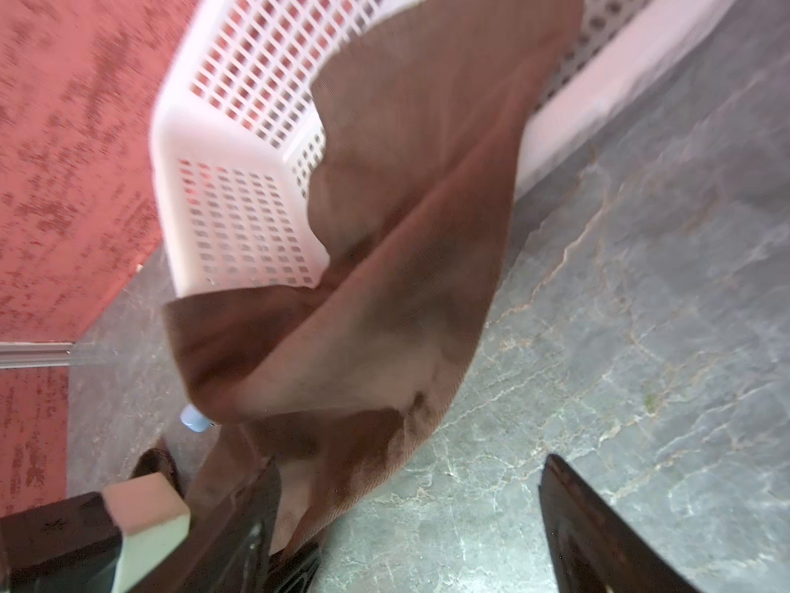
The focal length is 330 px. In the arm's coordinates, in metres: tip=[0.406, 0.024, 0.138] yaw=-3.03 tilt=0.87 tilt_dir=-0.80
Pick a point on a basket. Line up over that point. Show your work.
Basket: at (236, 205)
Where the gripper would land: (525, 413)
Offset right in the image ≈ -0.207 m
Offset up in the image ≈ 0.146 m
Image right, in the arm's axes = (cos(yaw), sin(yaw)) = (cos(-3.03), sin(-3.03)) = (-0.994, -0.111)
Image up, in the arm's axes = (-sin(yaw), cos(yaw)) = (0.111, -0.994)
Move = offset right × image right + offset up × image up = -0.207 × (-0.994, -0.111) + 0.146 × (0.111, -0.994) = (0.222, -0.122) m
Target = tip + move = (0.406, 0.024) + (0.222, -0.122) = (0.628, -0.098) m
Distance to move = √(0.222² + (-0.122)²) = 0.253 m
Lined up to begin with (within 0.02 m)? 0.253 ≥ 0.02, so no
